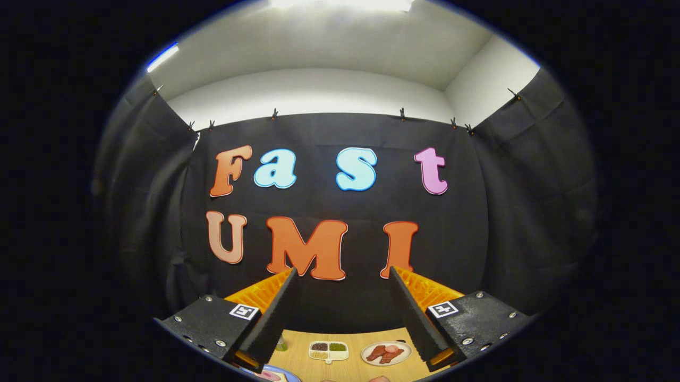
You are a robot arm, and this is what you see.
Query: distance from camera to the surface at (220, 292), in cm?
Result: 68.7 centimetres
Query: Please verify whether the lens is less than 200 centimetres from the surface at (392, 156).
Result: Yes
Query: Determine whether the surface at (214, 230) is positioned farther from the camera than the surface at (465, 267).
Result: Yes
